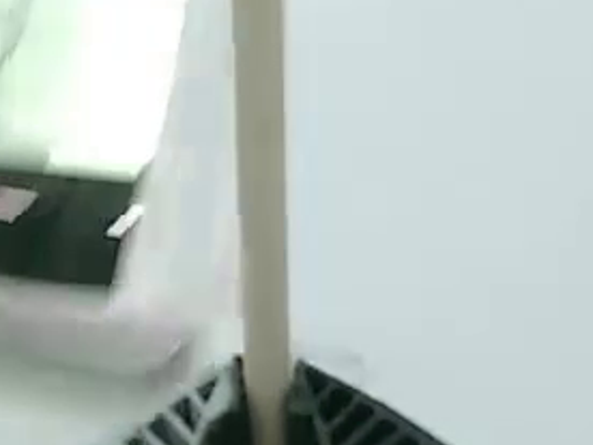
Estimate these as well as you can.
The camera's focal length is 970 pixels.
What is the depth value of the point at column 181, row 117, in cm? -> Roughly 60.2 cm.
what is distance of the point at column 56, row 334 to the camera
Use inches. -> Roughly 23.8 in.
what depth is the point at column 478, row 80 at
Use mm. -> 531 mm from the camera.
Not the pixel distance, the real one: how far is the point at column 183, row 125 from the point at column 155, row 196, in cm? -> Around 4.7 cm.
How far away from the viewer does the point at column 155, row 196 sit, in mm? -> The depth is 601 mm.
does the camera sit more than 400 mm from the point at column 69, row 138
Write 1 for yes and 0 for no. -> 1
